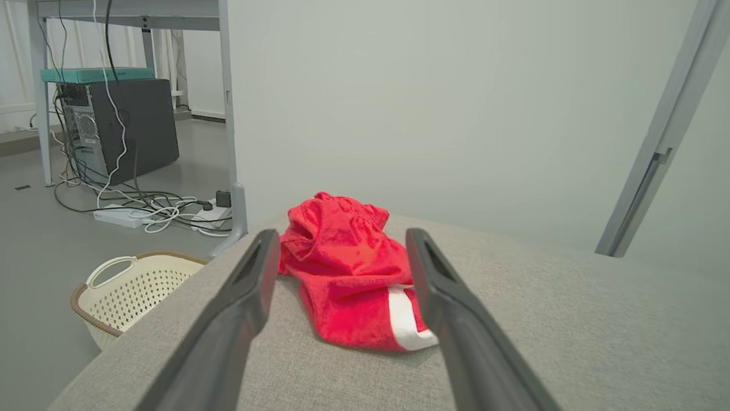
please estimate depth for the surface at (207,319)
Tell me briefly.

Depth: 7.1cm.

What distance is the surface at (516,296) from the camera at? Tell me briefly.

It's roughly 35.3cm from the lens.

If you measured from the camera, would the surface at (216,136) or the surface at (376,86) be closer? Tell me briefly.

The nearer one is the surface at (376,86).

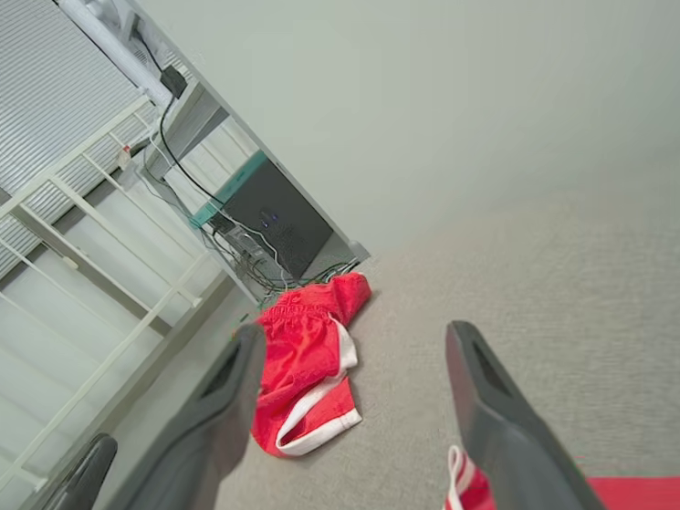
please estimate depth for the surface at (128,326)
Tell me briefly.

Depth: 220.7cm.

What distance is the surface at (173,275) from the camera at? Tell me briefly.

It's roughly 233.0cm from the lens.

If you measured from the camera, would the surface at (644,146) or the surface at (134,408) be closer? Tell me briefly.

The nearer one is the surface at (644,146).

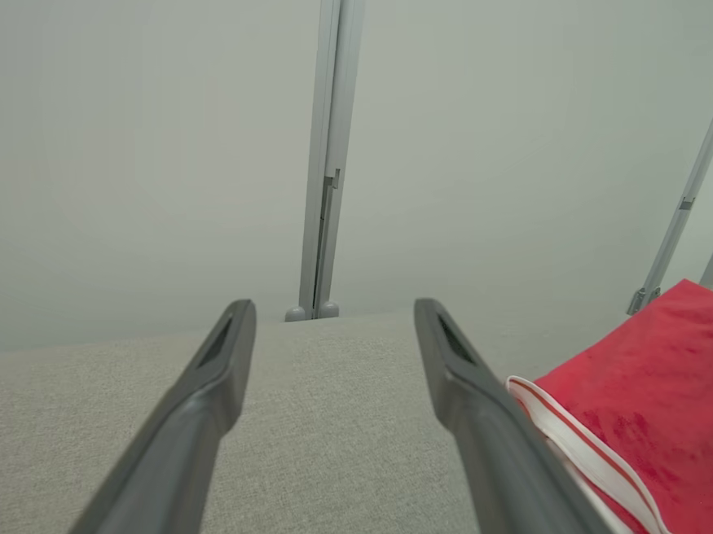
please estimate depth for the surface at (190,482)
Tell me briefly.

Depth: 6.6cm.

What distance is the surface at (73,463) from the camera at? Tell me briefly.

It's roughly 24.2cm from the lens.

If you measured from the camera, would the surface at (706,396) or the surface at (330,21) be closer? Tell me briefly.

The nearer one is the surface at (706,396).

